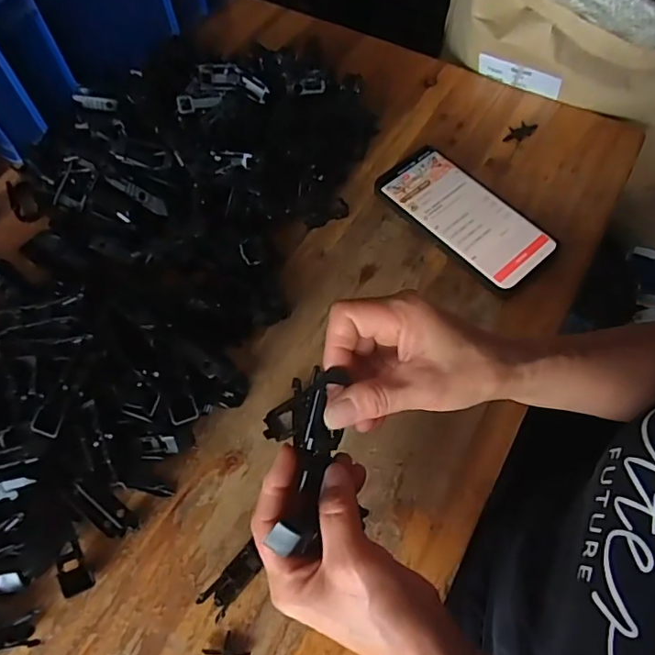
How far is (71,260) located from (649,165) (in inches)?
24.74

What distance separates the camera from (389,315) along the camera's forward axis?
0.28m

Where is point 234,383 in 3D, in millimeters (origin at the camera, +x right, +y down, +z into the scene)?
(-66, 42, 394)

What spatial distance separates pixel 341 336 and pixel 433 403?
0.205ft

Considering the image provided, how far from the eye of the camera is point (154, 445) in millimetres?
375

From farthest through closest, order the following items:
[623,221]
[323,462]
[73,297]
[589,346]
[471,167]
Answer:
[623,221] → [471,167] → [73,297] → [589,346] → [323,462]

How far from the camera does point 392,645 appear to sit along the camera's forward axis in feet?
0.79

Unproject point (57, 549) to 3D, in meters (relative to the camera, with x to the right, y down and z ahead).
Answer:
(-0.173, 0.145, 0.351)

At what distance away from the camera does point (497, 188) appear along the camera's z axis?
19.50 inches

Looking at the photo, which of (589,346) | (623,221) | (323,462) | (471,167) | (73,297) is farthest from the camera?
(623,221)

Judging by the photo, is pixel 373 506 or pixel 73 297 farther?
pixel 73 297

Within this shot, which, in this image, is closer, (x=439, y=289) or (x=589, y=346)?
(x=589, y=346)

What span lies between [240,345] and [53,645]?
0.23 m

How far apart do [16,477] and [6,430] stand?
3.5cm

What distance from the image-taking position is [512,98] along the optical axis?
1.870ft

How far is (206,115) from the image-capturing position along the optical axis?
0.48m

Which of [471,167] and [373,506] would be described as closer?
[373,506]

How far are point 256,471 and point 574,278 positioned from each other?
12.22 inches

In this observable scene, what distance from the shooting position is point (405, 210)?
47.5 cm

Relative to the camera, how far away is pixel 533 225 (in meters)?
0.46

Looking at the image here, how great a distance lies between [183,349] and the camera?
0.38 m

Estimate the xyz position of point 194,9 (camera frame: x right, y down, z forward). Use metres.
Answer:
(-0.148, -0.363, 0.646)

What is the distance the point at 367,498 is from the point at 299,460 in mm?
93
